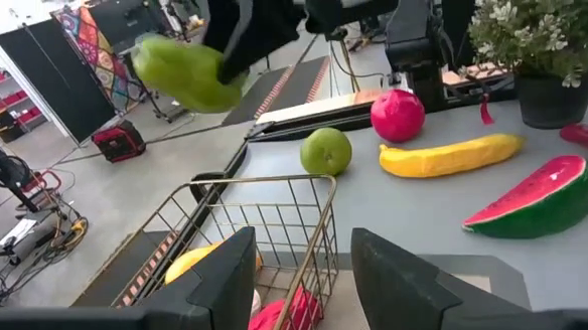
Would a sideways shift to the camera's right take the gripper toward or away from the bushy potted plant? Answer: toward
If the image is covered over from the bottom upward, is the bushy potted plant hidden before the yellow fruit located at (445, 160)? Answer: no
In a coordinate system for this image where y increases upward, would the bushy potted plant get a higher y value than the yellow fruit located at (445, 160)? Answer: yes
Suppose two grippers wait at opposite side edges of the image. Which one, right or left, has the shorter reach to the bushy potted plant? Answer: right
